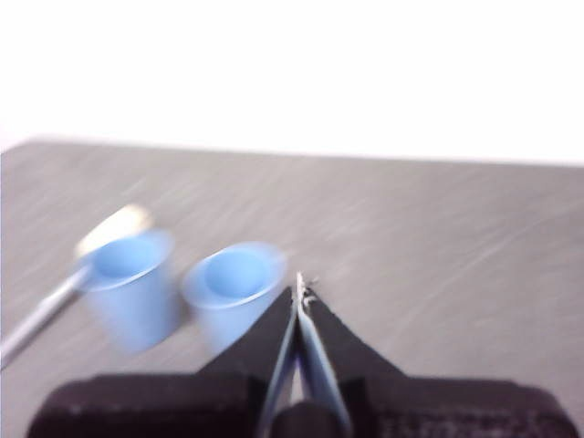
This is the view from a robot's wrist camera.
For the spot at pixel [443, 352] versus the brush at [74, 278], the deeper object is the brush at [74, 278].
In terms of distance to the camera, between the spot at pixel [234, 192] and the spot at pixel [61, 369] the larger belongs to the spot at pixel [234, 192].
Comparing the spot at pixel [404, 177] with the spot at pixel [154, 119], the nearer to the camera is the spot at pixel [404, 177].
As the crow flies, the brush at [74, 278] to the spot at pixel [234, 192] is 27.9 centimeters.
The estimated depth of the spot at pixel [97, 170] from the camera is 82.2 centimeters.
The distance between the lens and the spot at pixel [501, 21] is 62.0 centimeters.
